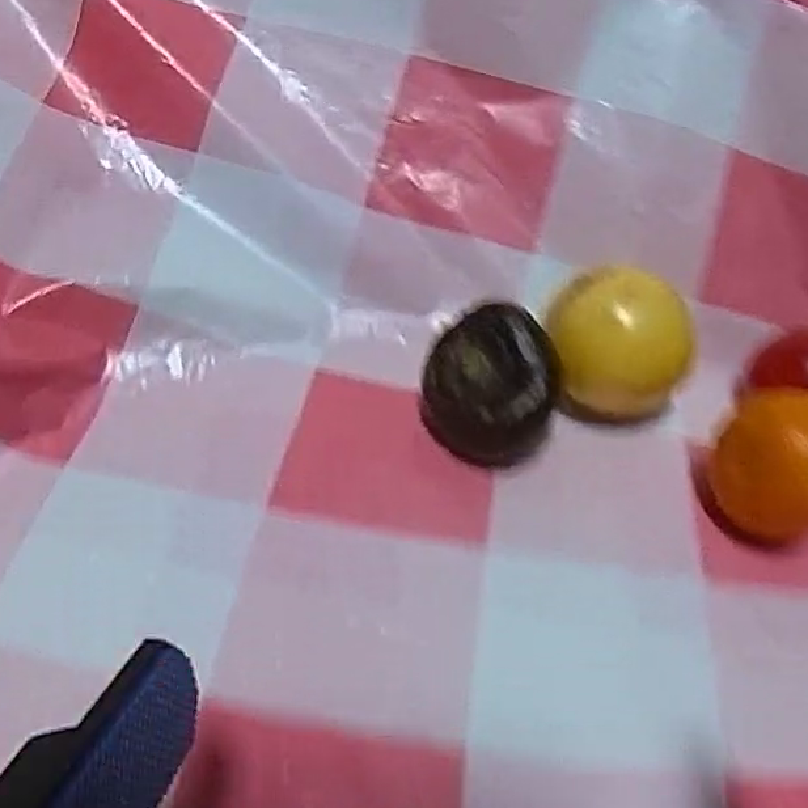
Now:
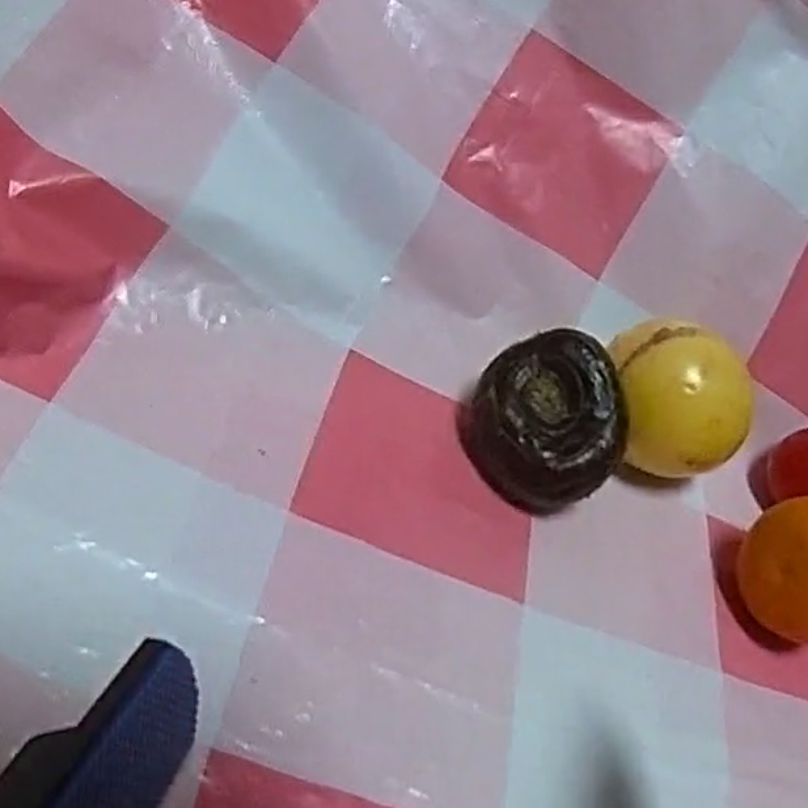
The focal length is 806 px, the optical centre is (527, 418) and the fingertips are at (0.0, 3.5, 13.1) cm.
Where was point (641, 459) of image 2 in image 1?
[589, 399]
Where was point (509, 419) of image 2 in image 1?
[452, 392]
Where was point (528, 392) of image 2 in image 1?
[462, 364]
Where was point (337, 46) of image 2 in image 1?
[243, 123]
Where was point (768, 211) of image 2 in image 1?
[677, 145]
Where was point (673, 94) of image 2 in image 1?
[553, 69]
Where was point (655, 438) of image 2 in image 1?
[594, 377]
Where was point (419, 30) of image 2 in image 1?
[310, 86]
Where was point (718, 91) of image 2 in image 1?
[594, 51]
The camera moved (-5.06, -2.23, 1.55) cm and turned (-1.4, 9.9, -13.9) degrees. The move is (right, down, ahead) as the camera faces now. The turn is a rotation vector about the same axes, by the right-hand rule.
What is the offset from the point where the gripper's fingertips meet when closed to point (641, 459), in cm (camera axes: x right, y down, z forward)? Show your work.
Same point in image 1: (589, 399)
Lens distortion: small
Without the rotation = (589, 399) rotated by (1.4, -9.9, 13.9) degrees = (456, 378)
Parallax in x = 456 − 641 = -185 px
Pixels from centre = 456 − 527 = -71 px
Depth = (focal length × move right − pixels from centre × move ahead) / parallax = (806 × (-5.06) − (-71) × 1.55) / (-185) = (-4078.36 − (-110.05)) / (-185) = -3968.31 / (-185) = 21.5 cm
Right of the camera = (x − centre x) × depth / focal length = (641 − 527) × 21.5 / 806 = 3.0 cm
Down from the camera = (y − centre y) × depth / focal length = (459 − 418) × 21.5 / 806 = 1.1 cm
Offset = (right, down, depth) − fingertips = (3.0, 1.1, 21.5) − (0.0, 3.5, 13.1) = (3.0, -2.4, 8.4) cm
Between the fingers? no
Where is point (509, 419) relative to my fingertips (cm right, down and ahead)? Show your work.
Same point in image 1: (452, 392)
Lens distortion: small
Without the rotation = (452, 392) rotated by (1.4, -9.9, 13.9) degrees = (320, 336)
Parallax in x = 320 − 509 = -189 px
Pixels from centre = 320 − 527 = -207 px
Depth = (focal length × move right − pixels from centre × move ahead) / parallax = (806 × (-5.06) − (-207) × 1.55) / (-189) = (-4078.36 − (-320.85)) / (-189) = -3757.51 / (-189) = 19.9 cm
Right of the camera = (x − centre x) × depth / focal length = (509 − 527) × 19.9 / 806 = -0.4 cm
Down from the camera = (y − centre y) × depth / focal length = (419 − 418) × 19.9 / 806 = 0.0 cm
Offset = (right, down, depth) − fingertips = (-0.4, 0.0, 19.9) − (0.0, 3.5, 13.1) = (-0.4, -3.5, 6.8) cm
Between the fingers? no
